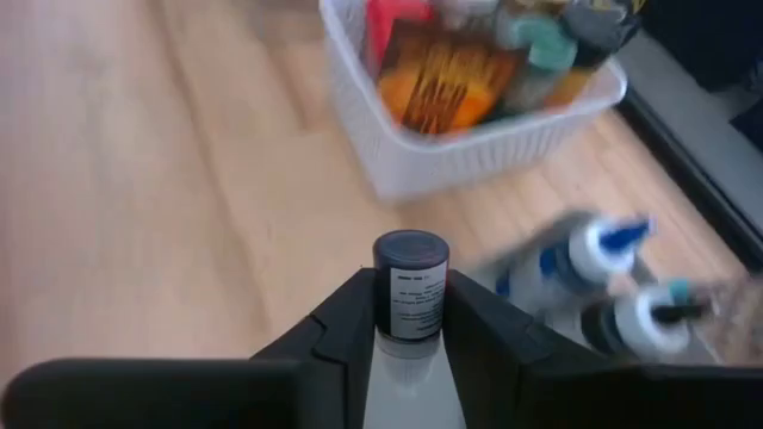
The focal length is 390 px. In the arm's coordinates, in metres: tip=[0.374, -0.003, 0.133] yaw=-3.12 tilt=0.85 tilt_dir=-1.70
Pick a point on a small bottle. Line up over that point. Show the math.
Small bottle: pixel (410, 280)
Where the gripper would land: (415, 282)
Offset right in the image ≈ -0.006 m
Offset up in the image ≈ -0.006 m
Image right, in the arm's axes = (cos(yaw), sin(yaw)) = (cos(-3.12), sin(-3.12)) = (-1.000, -0.022)
Image up, in the arm's axes = (-sin(yaw), cos(yaw)) = (0.022, -1.000)
Move = offset right * image right + offset up * image up = -0.006 * (-1.000, -0.022) + (-0.006) * (0.022, -1.000) = (0.006, 0.006) m
New position = tip + move = (0.374, -0.003) + (0.006, 0.006) = (0.380, 0.003) m
Distance to move = sqrt(0.006^2 + 0.006^2) = 0.008 m
Lined up before the move (within 0.02 m)? 0.008 < 0.02, so yes
